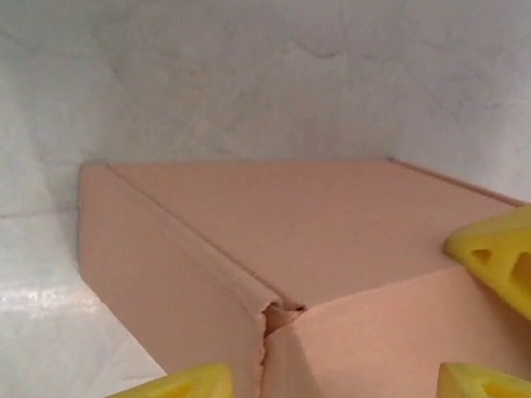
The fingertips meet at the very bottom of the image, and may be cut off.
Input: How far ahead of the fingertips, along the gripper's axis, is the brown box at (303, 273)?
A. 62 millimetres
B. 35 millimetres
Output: B
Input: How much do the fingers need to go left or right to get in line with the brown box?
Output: left 7 millimetres
